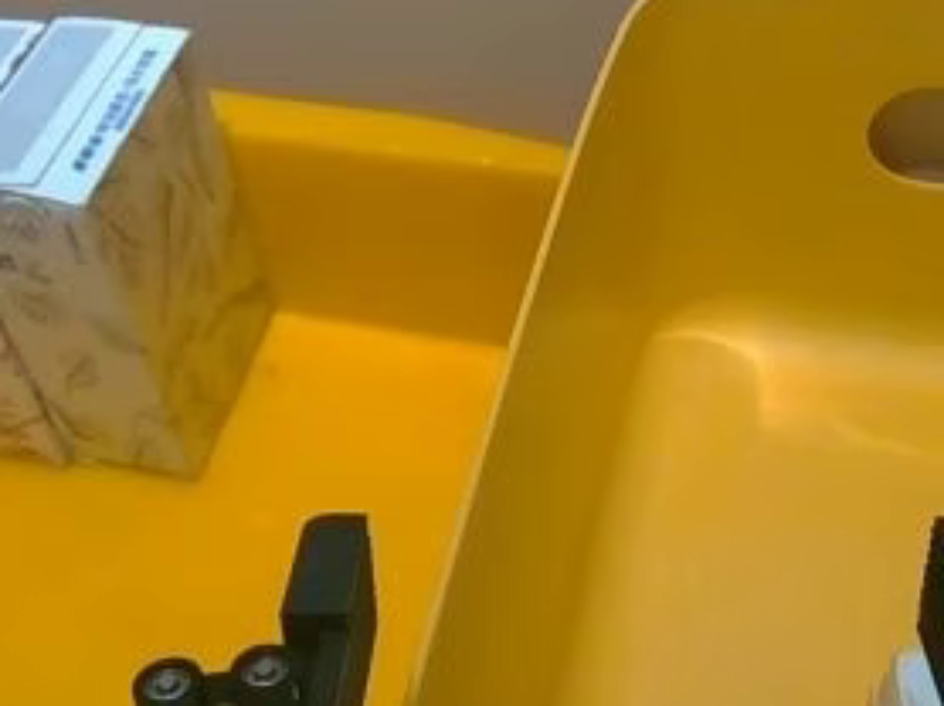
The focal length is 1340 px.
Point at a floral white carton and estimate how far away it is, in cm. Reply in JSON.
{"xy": [93, 198], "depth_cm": 27.4}
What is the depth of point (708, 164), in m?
0.34
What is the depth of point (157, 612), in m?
0.32
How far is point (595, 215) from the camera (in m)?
0.29
